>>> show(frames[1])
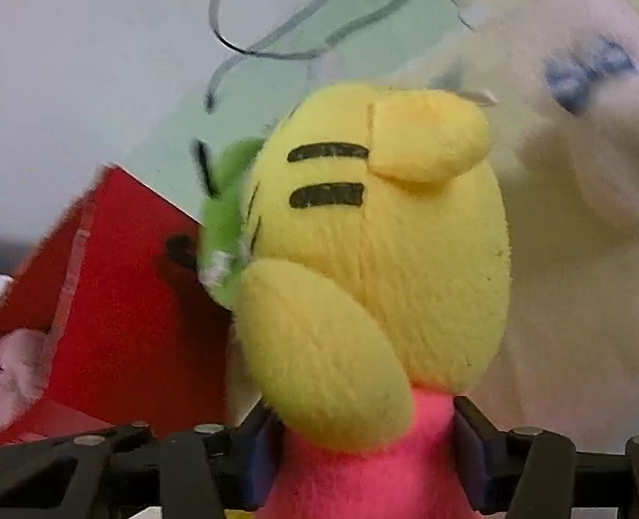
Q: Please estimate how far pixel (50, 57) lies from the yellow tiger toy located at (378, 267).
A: 78.7 cm
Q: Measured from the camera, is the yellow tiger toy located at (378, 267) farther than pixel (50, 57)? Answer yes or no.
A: No
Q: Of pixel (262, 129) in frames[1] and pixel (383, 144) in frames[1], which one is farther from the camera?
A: Pixel (262, 129) in frames[1]
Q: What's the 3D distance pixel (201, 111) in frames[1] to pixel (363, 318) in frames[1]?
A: 68.3 cm
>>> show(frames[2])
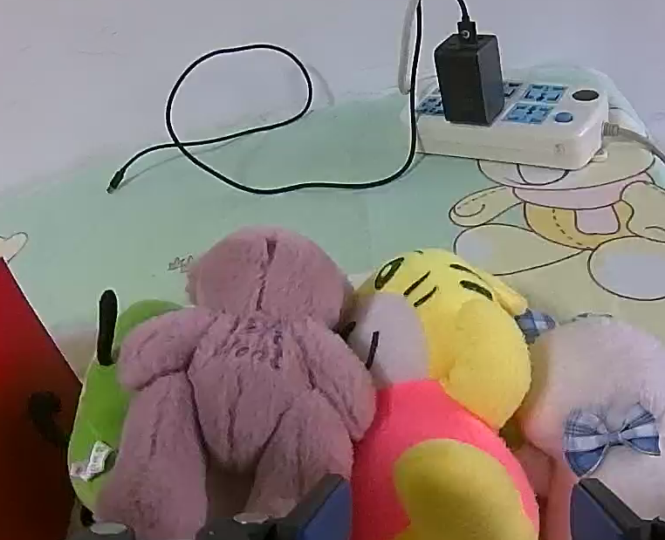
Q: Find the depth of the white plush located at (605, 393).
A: 24.2 cm
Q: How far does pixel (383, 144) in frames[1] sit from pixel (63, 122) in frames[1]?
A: 82.7 cm
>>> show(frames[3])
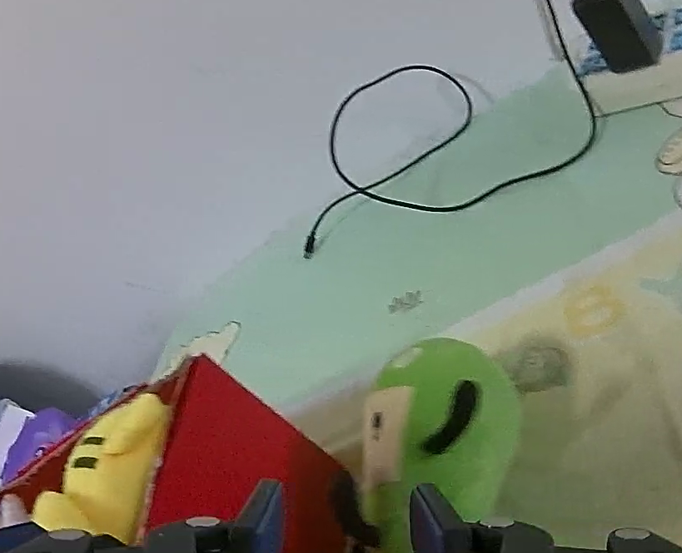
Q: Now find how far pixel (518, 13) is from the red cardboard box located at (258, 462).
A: 47.3 cm
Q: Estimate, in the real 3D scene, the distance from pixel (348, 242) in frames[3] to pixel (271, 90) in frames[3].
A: 18.1 cm
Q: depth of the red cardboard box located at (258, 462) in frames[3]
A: 31.7 cm
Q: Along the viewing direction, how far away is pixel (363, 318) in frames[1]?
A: 10.4 cm
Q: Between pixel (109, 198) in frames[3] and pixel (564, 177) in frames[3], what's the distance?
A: 54.2 cm
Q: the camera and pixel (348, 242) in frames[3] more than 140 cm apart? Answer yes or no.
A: No
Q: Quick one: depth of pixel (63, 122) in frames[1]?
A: 80.4 cm
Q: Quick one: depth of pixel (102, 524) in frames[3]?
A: 24.4 cm
